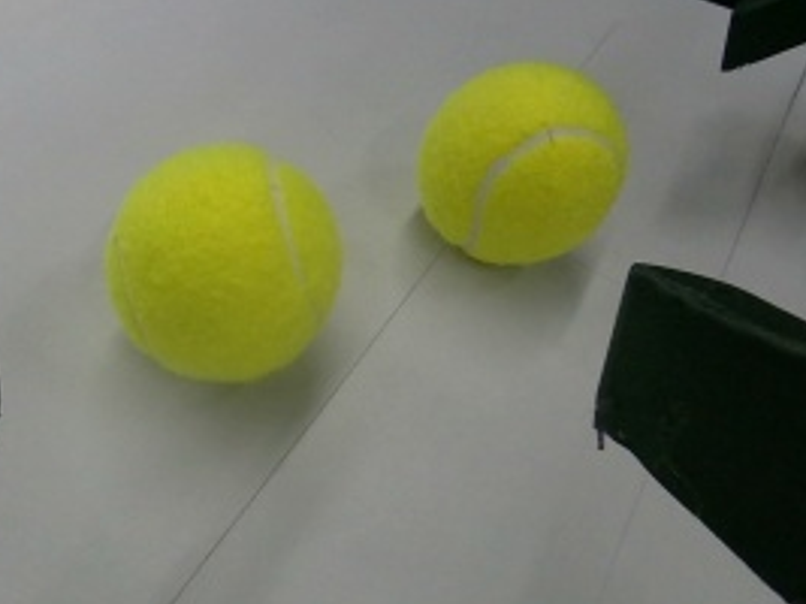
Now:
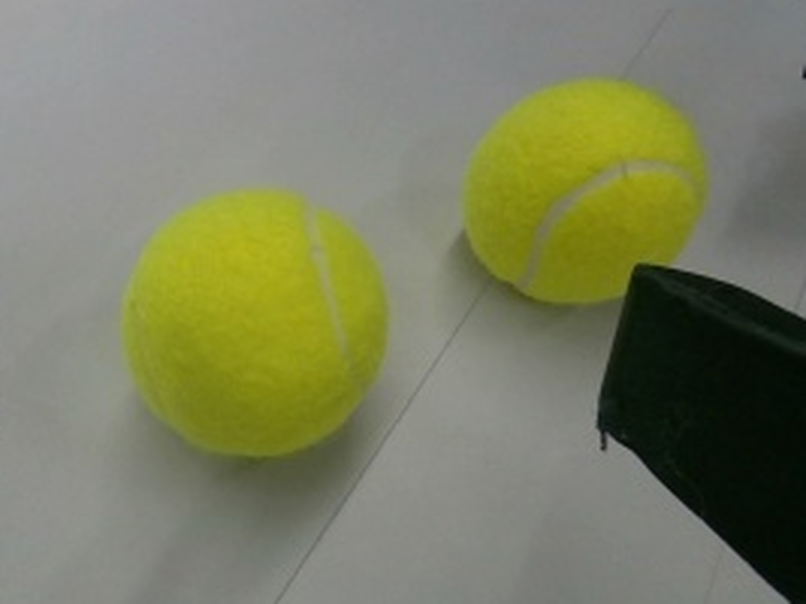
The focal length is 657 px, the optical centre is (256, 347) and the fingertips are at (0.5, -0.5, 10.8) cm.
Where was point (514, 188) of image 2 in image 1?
[457, 154]
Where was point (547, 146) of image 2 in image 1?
[485, 116]
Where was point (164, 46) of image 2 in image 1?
[150, 43]
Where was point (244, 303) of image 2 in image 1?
[211, 229]
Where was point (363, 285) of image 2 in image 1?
[316, 222]
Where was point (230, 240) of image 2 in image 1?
[200, 177]
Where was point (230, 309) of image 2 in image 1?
[199, 235]
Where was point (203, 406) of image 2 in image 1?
[175, 321]
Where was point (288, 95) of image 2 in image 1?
[263, 86]
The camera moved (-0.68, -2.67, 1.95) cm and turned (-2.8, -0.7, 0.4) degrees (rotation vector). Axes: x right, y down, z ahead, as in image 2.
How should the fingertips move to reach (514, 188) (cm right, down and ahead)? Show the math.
Match in image 1: (457, 154)
Lens distortion: small
Without the rotation = (457, 154) rotated by (2.8, 0.7, -0.4) degrees = (468, 116)
Disparity in y = 116 − 188 = -72 px
Pixels from centre = 116 − 347 = -231 px
Depth = (focal length × move down − pixels from centre × move ahead) / disparity = (657 × (-2.67) − (-231) × 1.95) / (-72) = (-1754.19 − (-450.45)) / (-72) = -1303.74 / (-72) = 18.1 cm
Right of the camera = (x − centre x) × depth / focal length = (514 − 256) × 18.1 / 657 = 7.1 cm
Down from the camera = (y − centre y) × depth / focal length = (188 − 347) × 18.1 / 657 = -4.4 cm
From the fingertips = (right, down, depth) − fingertips = (7.1, -4.4, 18.1) − (0.5, -0.5, 10.8) = (6.6, -3.9, 7.3) cm
Between the fingers? no
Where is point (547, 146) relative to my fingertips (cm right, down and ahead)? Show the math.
Match in image 1: (485, 116)
Lens distortion: small
Without the rotation = (485, 116) rotated by (2.8, 0.7, -0.4) degrees = (497, 76)
Disparity in y = 76 − 146 = -70 px
Pixels from centre = 76 − 347 = -271 px
Depth = (focal length × move down − pixels from centre × move ahead) / disparity = (657 × (-2.67) − (-271) × 1.95) / (-70) = (-1754.19 − (-528.45)) / (-70) = -1225.74 / (-70) = 17.5 cm
Right of the camera = (x − centre x) × depth / focal length = (547 − 256) × 17.5 / 657 = 7.8 cm
Down from the camera = (y − centre y) × depth / focal length = (146 − 347) × 17.5 / 657 = -5.4 cm
From the fingertips = (right, down, depth) − fingertips = (7.8, -5.4, 17.5) − (0.5, -0.5, 10.8) = (7.3, -4.9, 6.7) cm
Between the fingers? no
